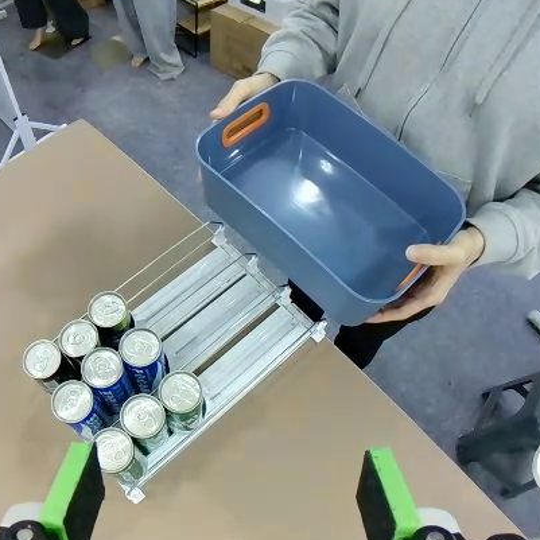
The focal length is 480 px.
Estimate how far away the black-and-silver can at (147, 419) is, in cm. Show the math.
True span ≈ 5.0 cm
Opposite edges: (130, 435), (162, 406)
Span in the image = √((162 − 130)² + (435 − 406)²) = 43 px
Depth = focal length × true span ÷ span in the image = 480 × 5.0 ÷ 43 = 55.8 cm
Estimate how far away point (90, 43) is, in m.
2.361
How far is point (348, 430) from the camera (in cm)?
68.6
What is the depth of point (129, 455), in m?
0.524
